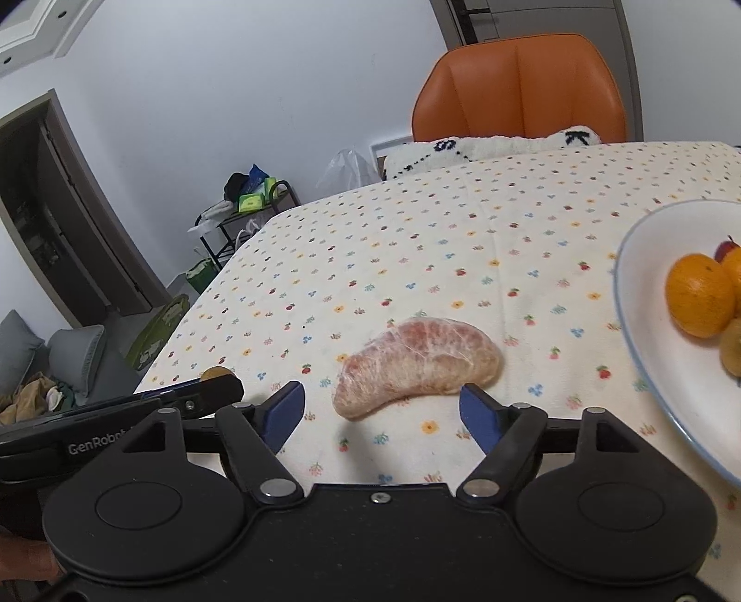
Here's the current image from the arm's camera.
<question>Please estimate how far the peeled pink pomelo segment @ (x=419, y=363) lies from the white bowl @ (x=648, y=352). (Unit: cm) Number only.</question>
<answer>11.3</answer>
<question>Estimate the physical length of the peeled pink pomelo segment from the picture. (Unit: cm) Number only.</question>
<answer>8.4</answer>
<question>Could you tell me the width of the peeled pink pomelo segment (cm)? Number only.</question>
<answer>4.2</answer>
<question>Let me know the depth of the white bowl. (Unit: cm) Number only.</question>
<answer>11.3</answer>
